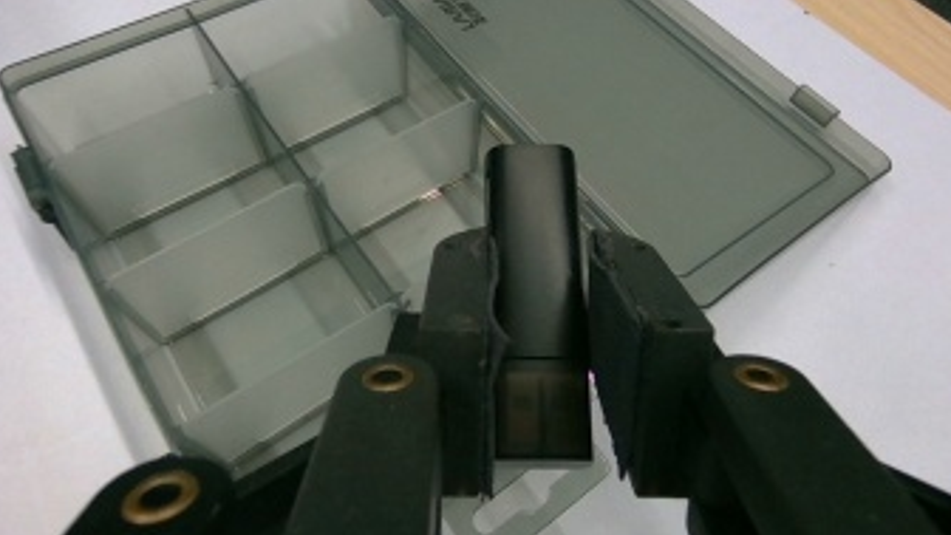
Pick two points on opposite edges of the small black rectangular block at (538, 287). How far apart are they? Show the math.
Actual span ≈ 4.8 cm
Opposite edges: (535, 144), (543, 459)
Apparent span = √((543 - 535)² + (459 - 144)²) = 315 px
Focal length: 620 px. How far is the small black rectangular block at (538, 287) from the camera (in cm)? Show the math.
Depth = focal length × actual span / apparent span = 620 × 4.8 / 315 = 9.4 cm
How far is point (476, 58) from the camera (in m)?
0.27
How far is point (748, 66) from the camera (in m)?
0.28
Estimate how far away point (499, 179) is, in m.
0.10
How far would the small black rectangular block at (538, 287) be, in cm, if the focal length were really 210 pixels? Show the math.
Depth = focal length × actual span / apparent span = 210 × 4.8 / 315 = 3.2 cm
